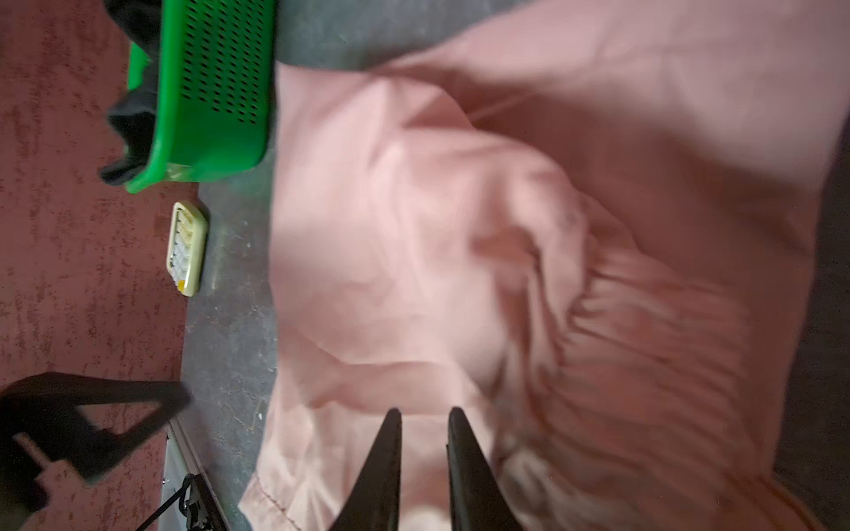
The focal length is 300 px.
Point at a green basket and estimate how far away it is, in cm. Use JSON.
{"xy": [210, 135], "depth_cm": 28.9}
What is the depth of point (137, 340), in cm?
53.4
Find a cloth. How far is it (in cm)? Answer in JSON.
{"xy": [140, 30], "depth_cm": 37.6}
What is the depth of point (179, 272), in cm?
47.4
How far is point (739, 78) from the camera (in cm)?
9.0
